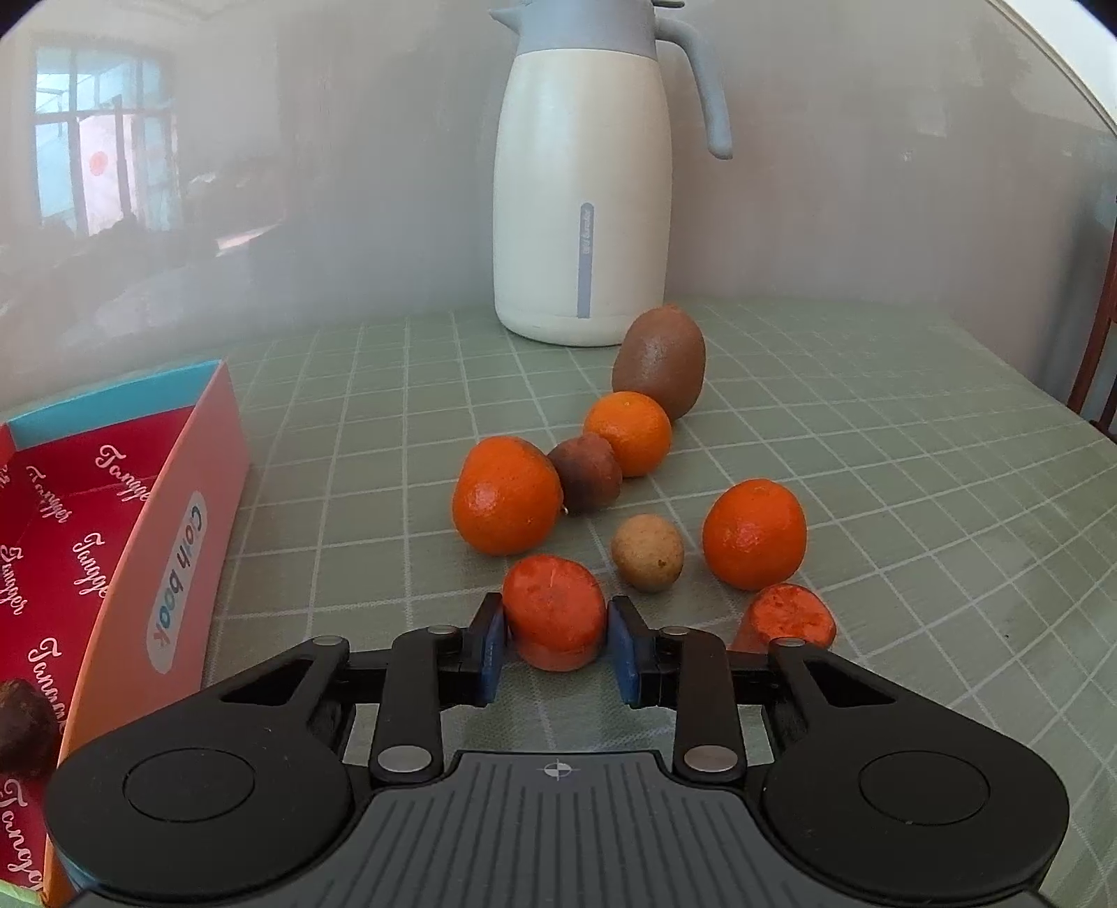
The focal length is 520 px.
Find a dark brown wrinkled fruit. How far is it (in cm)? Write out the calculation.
Location: (587, 473)
Opposite edges: (575, 437), (600, 510)
Span in the image = √((600 - 575)² + (510 - 437)²) = 77 px
Real span ≈ 3.0 cm
Depth = focal length × real span / span in the image = 520 × 3.0 / 77 = 20.3 cm
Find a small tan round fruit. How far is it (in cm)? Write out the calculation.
Location: (648, 554)
Opposite edges: (615, 532), (681, 573)
Span in the image = √((681 - 615)² + (573 - 532)²) = 78 px
Real span ≈ 2.6 cm
Depth = focal length × real span / span in the image = 520 × 2.6 / 78 = 17.3 cm
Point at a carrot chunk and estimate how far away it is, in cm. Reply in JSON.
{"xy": [553, 613], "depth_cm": 13.2}
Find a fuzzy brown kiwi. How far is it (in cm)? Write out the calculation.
Location: (660, 362)
Opposite edges: (624, 338), (703, 382)
Span in the image = √((703 - 624)² + (382 - 338)²) = 90 px
Real span ≈ 4.6 cm
Depth = focal length × real span / span in the image = 520 × 4.6 / 90 = 26.6 cm
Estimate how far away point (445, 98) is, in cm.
33.1
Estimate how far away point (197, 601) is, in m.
0.148
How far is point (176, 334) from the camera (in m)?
0.377
